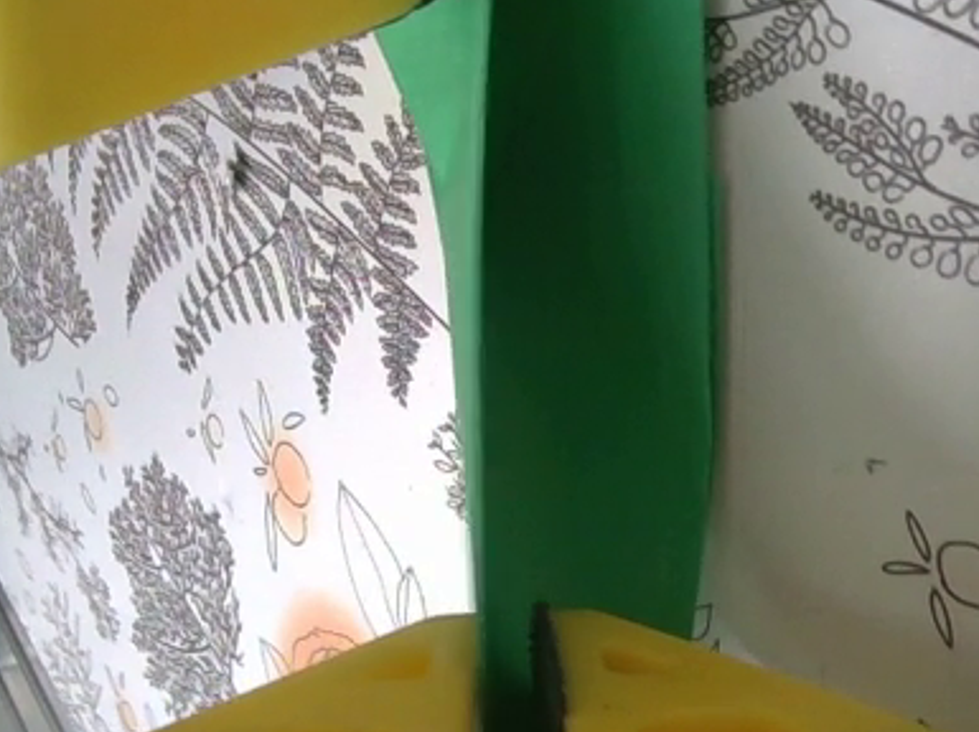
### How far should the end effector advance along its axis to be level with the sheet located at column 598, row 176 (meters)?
About 0.020 m.

